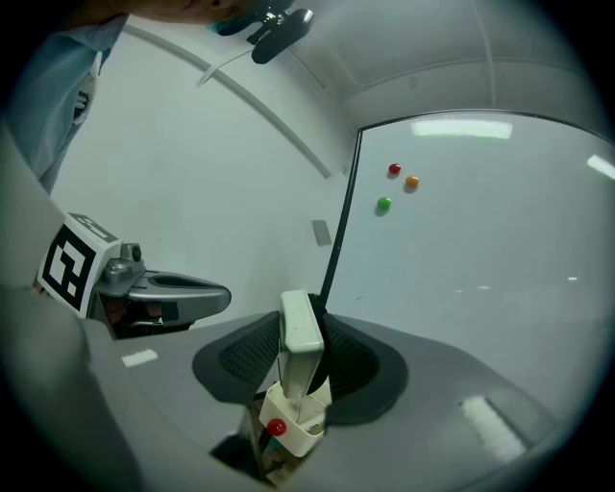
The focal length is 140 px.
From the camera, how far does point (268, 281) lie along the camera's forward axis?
0.92 metres

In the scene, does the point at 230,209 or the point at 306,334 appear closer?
the point at 306,334

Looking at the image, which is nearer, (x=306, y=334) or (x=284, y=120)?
(x=306, y=334)

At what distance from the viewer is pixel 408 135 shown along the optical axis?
0.970ft

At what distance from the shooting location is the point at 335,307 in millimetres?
275

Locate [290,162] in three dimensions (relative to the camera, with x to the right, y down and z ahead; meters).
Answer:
(-0.119, -0.614, 1.021)

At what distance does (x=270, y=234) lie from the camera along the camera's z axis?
0.92 metres

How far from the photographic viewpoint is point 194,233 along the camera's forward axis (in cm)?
61.8

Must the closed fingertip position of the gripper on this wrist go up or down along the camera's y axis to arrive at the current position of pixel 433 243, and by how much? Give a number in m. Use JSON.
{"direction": "up", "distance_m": 0.053}

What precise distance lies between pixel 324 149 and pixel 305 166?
0.974 feet

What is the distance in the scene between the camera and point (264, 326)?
0.292 feet

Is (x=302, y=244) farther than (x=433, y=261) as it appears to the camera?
Yes

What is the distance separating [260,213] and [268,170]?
1.001 ft

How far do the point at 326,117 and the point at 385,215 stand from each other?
1.53 meters

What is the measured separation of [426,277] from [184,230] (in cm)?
88.6

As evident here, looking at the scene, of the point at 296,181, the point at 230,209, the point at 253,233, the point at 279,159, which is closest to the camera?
the point at 230,209

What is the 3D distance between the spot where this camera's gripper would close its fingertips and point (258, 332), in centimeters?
3.4

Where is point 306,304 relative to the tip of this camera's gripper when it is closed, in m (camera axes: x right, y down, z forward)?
(0.007, -0.005, 0.003)

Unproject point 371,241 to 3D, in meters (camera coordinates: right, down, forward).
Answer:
(0.131, -0.004, 0.279)

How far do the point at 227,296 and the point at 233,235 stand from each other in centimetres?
70.2

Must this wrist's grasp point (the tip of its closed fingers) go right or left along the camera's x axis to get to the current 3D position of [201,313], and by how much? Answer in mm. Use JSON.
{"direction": "left", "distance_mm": 96}

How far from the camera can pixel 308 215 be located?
1165 mm

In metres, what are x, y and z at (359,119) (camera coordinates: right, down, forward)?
(0.656, -1.521, 1.406)

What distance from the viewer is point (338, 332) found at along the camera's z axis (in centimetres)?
8.2

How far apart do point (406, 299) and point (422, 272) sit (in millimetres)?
52

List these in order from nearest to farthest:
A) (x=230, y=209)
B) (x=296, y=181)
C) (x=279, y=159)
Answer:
(x=230, y=209)
(x=279, y=159)
(x=296, y=181)

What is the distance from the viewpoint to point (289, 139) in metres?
1.00
